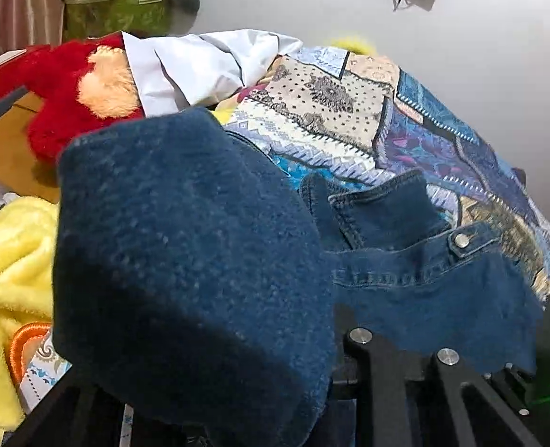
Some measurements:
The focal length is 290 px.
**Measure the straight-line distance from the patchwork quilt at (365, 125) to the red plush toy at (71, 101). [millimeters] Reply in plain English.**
Roughly 489 millimetres.

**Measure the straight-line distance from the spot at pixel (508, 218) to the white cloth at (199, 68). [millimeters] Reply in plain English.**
Roughly 578 millimetres.

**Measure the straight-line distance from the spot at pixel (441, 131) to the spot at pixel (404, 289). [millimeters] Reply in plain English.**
Roughly 493 millimetres.

